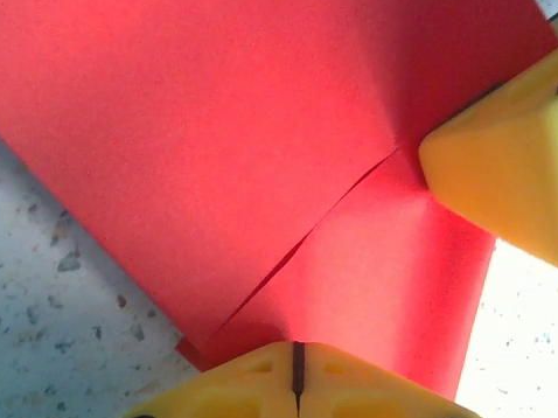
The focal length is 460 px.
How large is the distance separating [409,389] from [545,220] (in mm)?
37

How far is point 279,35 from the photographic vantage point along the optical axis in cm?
9.0

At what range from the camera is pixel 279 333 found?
0.096 metres

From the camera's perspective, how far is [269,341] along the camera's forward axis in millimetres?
95

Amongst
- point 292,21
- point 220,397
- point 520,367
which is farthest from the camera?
point 520,367

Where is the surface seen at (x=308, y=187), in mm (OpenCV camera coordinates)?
(6, -5, 95)

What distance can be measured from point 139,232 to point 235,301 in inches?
0.91

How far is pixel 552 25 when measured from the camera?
103 mm

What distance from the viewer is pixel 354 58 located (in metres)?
0.098

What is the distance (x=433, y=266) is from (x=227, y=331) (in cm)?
5.2

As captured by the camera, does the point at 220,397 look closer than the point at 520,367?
Yes

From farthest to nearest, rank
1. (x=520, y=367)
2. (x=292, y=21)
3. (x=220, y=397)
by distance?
(x=520, y=367) → (x=292, y=21) → (x=220, y=397)

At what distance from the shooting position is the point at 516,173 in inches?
3.07

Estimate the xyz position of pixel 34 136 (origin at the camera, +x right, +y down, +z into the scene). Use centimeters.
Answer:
(-3.9, -1.2, 7.4)

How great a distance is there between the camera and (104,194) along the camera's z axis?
79 mm

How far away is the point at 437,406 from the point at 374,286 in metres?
0.040

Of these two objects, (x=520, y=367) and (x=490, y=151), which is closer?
(x=490, y=151)

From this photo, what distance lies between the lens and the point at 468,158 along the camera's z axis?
0.088 m

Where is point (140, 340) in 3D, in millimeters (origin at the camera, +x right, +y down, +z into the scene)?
(-27, 25, 88)

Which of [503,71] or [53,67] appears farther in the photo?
[503,71]

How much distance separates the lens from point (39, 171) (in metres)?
0.075

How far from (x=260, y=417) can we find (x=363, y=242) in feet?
0.160

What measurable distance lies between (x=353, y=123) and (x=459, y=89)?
2.9 cm
